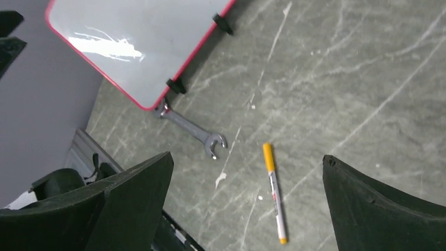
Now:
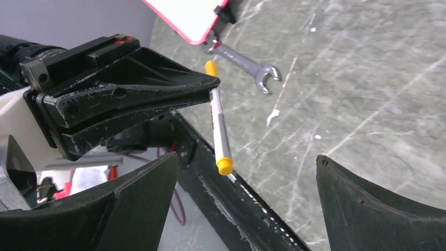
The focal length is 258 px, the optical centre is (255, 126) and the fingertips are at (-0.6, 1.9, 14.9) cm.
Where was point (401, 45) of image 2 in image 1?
[319, 126]
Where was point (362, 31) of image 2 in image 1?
[291, 112]
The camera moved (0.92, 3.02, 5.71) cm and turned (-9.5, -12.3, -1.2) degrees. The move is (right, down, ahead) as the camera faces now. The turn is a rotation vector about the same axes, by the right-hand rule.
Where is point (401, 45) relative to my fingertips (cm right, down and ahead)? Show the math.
Match in image 1: (319, 126)
Lens distortion: small
Corrected for the turn = (319, 126) rotated by (9.5, 12.3, 1.2) degrees = (384, 83)
Disparity in y = 83 - 45 = 38 px
Pixels from centre = 83 - 126 = -43 px
Depth = (focal length * move down - pixels from centre * move ahead) / disparity = (258 * 3.02 - (-43) * 5.71) / 38 = (779.16 - (-245.53)) / 38 = 1024.69 / 38 = 27.0 cm
Right of the camera ~ 15.4 cm
Down from the camera ~ -8.6 cm
From the fingertips = (right, down, depth) - fingertips = (15.4, -8.6, 27.0) - (-0.6, 1.9, 14.9) = (16.0, -10.5, 12.1) cm
If I closed now, would that point be between the fingertips? no
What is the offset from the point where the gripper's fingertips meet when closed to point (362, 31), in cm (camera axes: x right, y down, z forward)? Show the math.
Match in image 1: (291, 112)
Lens distortion: small
Corrected for the turn = (291, 112) rotated by (9.5, 12.3, 1.2) degrees = (353, 68)
Disparity in y = 68 - 31 = 37 px
Pixels from centre = 68 - 126 = -58 px
Depth = (focal length * move down - pixels from centre * move ahead) / disparity = (258 * 3.02 - (-58) * 5.71) / 37 = (779.16 - (-331.18)) / 37 = 1110.34 / 37 = 30.0 cm
Right of the camera ~ 12.5 cm
Down from the camera ~ -11.2 cm
From the fingertips = (right, down, depth) - fingertips = (12.5, -11.2, 30.0) - (-0.6, 1.9, 14.9) = (13.1, -13.1, 15.1) cm
If I closed now, would that point be between the fingertips? no
